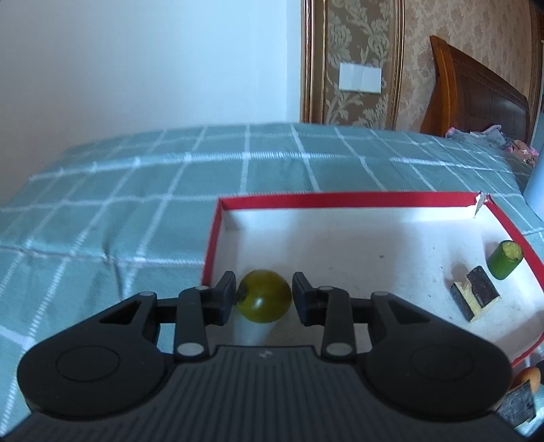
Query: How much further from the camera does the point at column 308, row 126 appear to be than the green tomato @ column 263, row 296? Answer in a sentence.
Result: The depth of the point at column 308, row 126 exceeds that of the green tomato @ column 263, row 296 by 0.362 metres.
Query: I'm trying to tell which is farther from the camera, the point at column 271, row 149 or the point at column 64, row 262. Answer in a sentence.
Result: Between the point at column 64, row 262 and the point at column 271, row 149, the one that lies farther from the camera is the point at column 271, row 149.
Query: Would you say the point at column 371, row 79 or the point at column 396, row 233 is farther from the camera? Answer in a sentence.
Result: Of the point at column 371, row 79 and the point at column 396, row 233, the one sitting further away is the point at column 371, row 79.
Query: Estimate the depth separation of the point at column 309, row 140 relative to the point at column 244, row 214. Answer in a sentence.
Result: With the point at column 244, row 214 set to zero depth, the point at column 309, row 140 sits at 0.206 metres.
